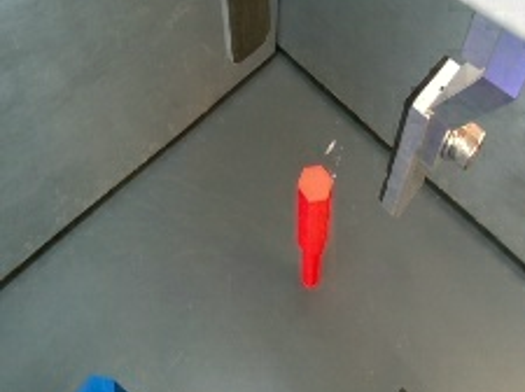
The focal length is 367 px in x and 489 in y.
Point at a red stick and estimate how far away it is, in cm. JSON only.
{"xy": [311, 222], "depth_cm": 23.9}
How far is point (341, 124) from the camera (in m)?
0.391
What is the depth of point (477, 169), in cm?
32.8
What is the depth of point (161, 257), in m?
0.320
